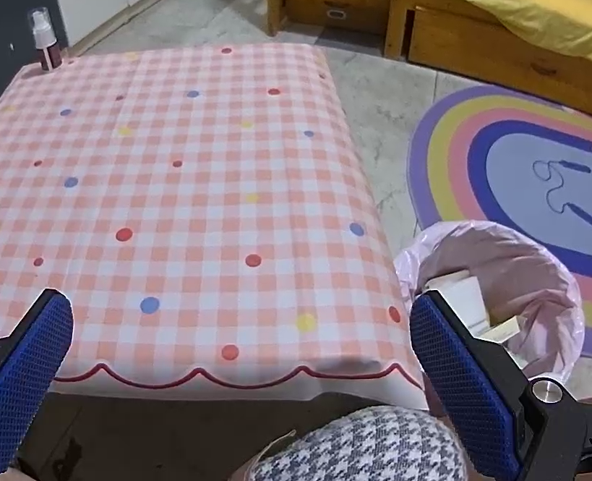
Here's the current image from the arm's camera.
viewer distance to point <301, 128> (centimetres) ... 47.1
direct distance point <301, 128>–point <471, 93> (centimetres) ... 105.7
nearer of point <22, 71> and point <591, 8> ... point <22, 71>
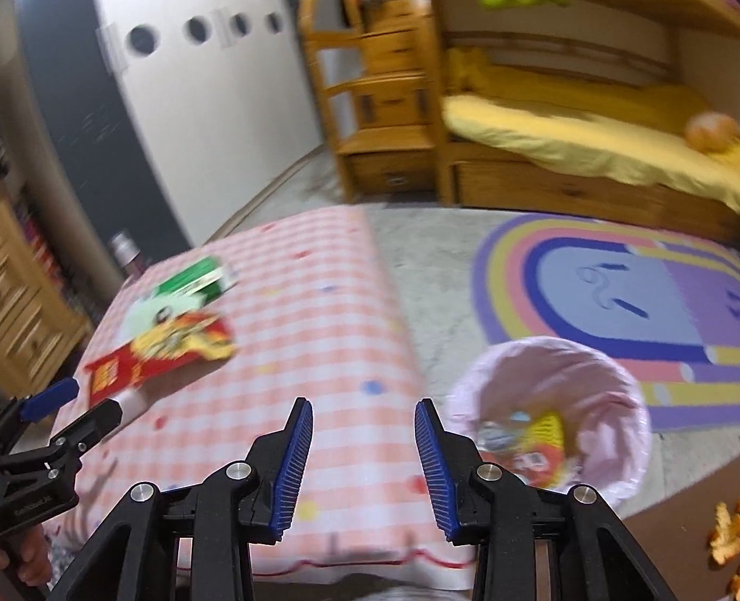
viewer distance to point <289, 376> (centimetres) ... 26.5
direct distance point <131, 411>–point <485, 107> (centimetres) ... 149.0
nearer of point <148, 369> and point <201, 132> ... point <148, 369>
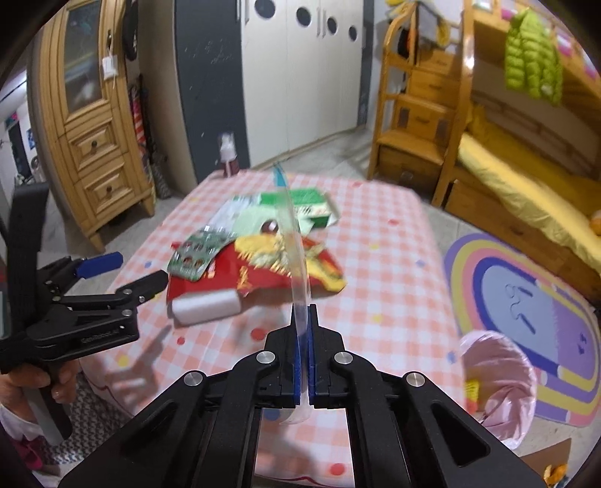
viewer distance to point <390, 121> (centimetres) ... 132.5
direct distance point <212, 214>–point <198, 254> (centimetres) ... 14.6
nearer of point <198, 254> and point <330, 220> ... point <198, 254>
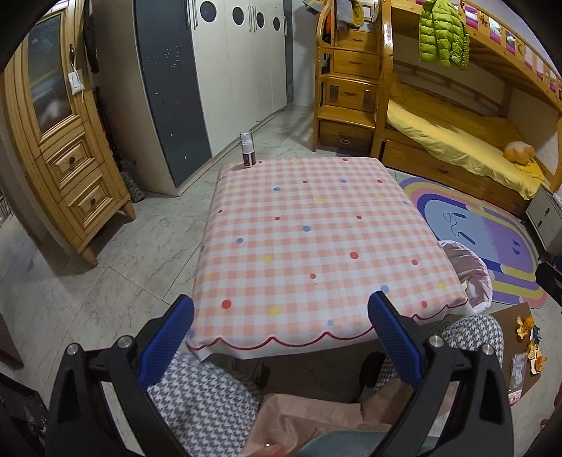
viewer distance to point <294, 141> (centimetres) ... 164.7
direct distance point <294, 141>–point <272, 302> (centimetres) ... 161.3
nearer of point <347, 106> and point <272, 302> ... point <272, 302>
